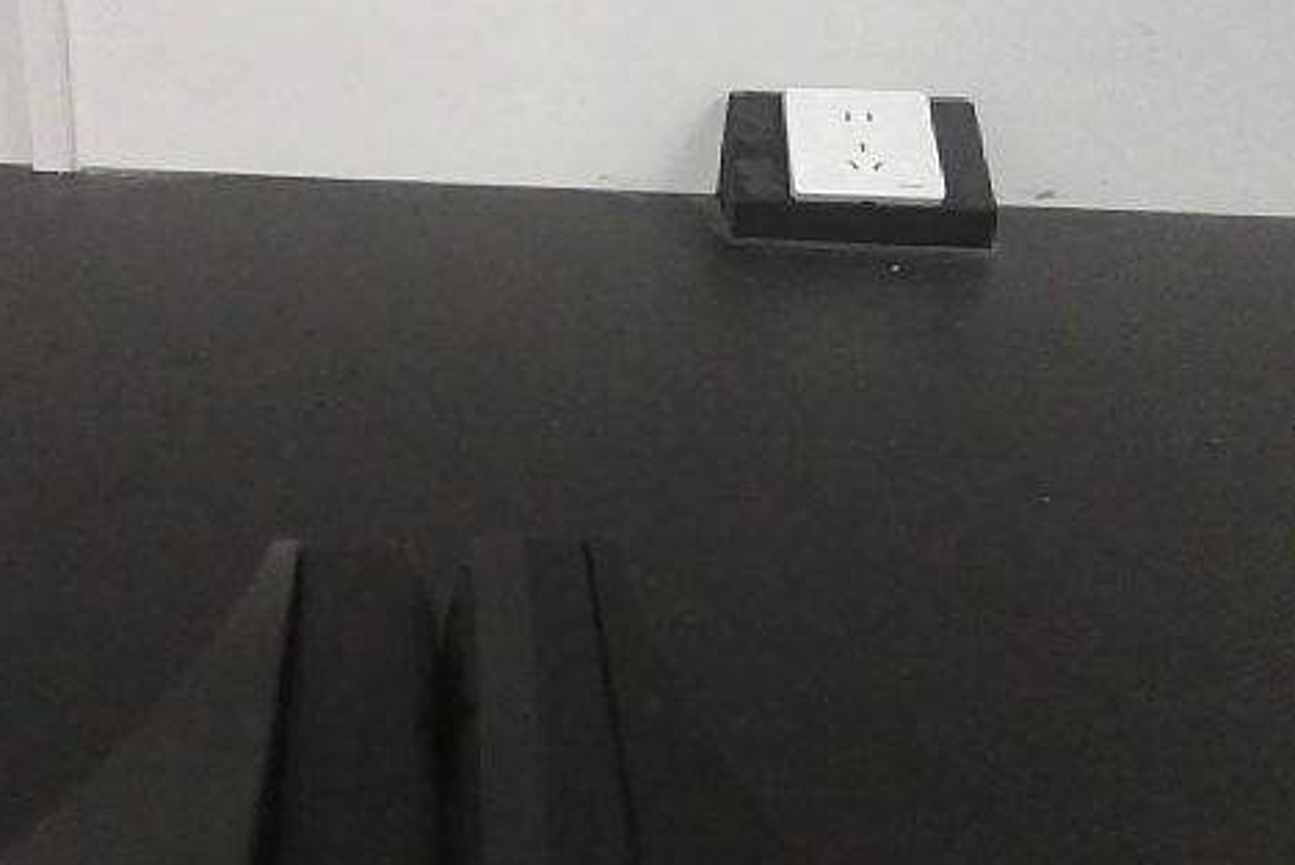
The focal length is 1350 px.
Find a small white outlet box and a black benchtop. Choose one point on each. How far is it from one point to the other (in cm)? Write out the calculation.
Small white outlet box: at (857, 142), depth ≈ 79.3 cm
Black benchtop: at (987, 540), depth ≈ 48.2 cm
Gap in the image plane ≈ 17.9 cm
Depth gap = 79.3 − 48.2 = 31.1 cm
Total distance = √(gap in the image plane² + depth gap²) = √(17.9² + 31.1²) = 35.9 cm
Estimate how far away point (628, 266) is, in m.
0.728
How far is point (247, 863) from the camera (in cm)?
7.5
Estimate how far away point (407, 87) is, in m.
0.843
